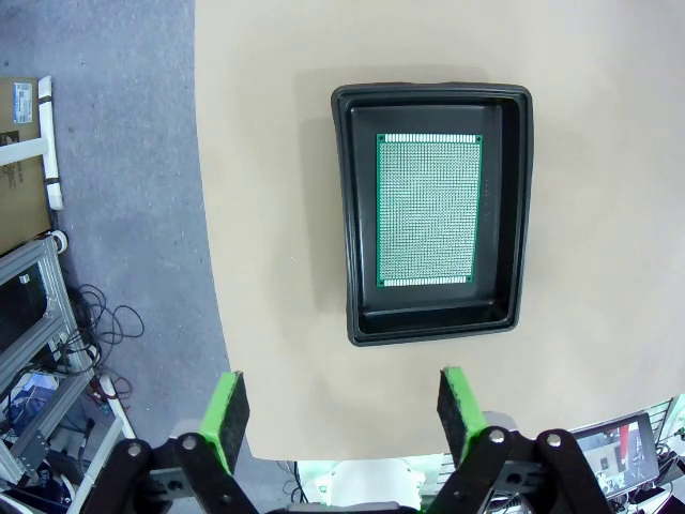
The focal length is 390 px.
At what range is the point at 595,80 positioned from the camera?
0.25 m

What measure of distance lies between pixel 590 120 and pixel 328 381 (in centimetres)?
33.0

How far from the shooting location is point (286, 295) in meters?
0.31

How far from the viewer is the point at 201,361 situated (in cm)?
138.9

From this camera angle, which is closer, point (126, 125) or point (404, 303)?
point (404, 303)

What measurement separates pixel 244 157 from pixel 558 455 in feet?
0.86

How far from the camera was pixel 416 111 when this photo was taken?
0.26 metres

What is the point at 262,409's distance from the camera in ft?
1.18

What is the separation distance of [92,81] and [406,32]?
1.24 meters

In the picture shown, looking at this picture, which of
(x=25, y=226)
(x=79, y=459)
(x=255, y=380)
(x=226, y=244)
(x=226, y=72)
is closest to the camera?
(x=226, y=72)

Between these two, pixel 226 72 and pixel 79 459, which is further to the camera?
pixel 79 459

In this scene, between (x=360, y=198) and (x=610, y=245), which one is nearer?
(x=360, y=198)

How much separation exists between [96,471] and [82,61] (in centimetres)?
157.7

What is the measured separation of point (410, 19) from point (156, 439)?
1.95 metres

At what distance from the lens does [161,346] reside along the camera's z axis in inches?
53.78

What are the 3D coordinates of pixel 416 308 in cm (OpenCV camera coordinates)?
(6.2, 3.9, 31.6)

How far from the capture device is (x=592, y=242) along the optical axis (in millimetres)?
300

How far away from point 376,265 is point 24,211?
131.8 cm

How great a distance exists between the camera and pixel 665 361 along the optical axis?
1.187ft

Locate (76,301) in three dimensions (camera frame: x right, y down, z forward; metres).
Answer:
(-1.078, 0.158, 1.289)

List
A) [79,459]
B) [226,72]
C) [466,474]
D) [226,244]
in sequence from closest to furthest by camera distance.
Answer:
[466,474]
[226,72]
[226,244]
[79,459]

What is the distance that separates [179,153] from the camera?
110.1 cm

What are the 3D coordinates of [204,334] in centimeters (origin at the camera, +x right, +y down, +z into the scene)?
(-51.0, 26.7, 134.3)
